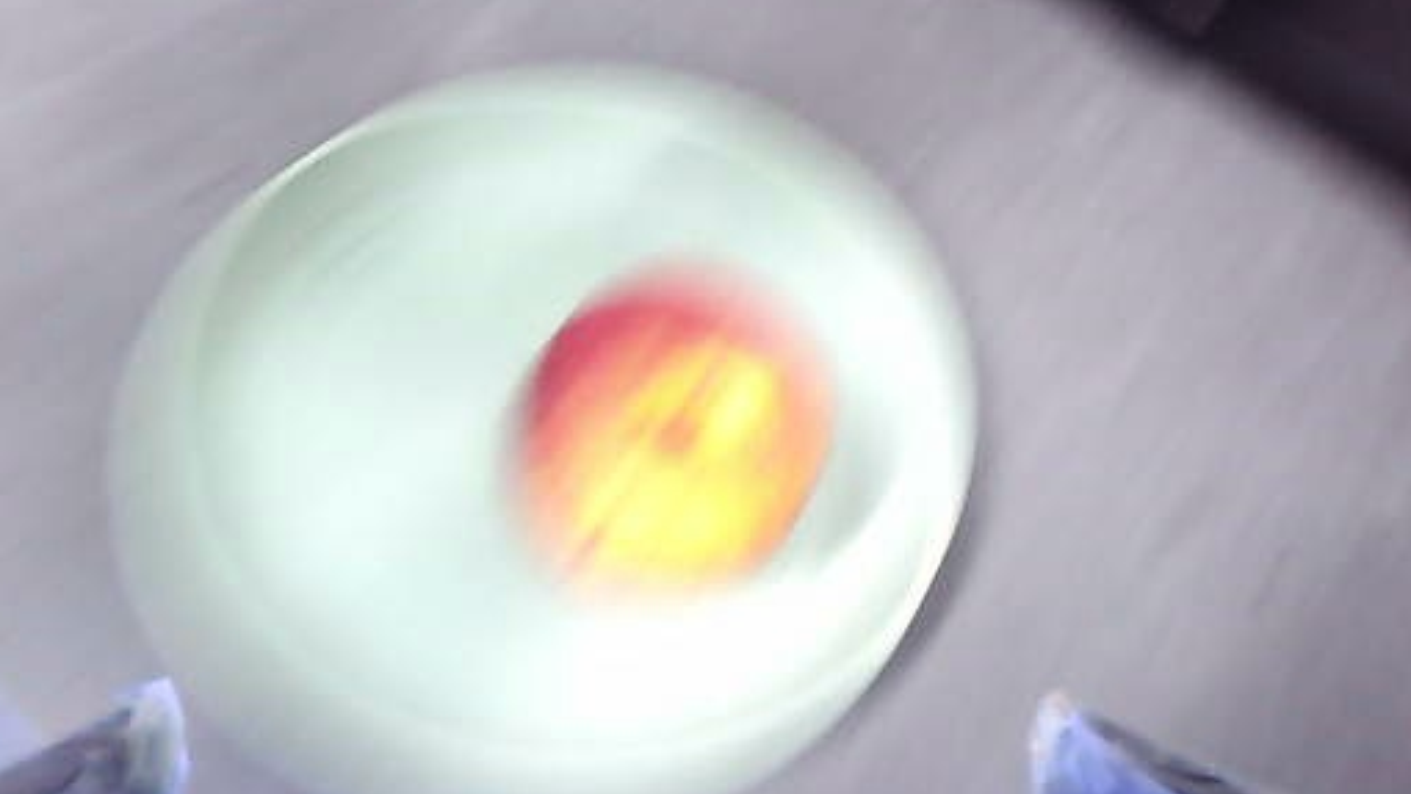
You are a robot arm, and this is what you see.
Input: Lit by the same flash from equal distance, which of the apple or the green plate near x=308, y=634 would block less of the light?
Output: the apple
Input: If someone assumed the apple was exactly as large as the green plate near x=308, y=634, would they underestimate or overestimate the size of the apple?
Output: overestimate
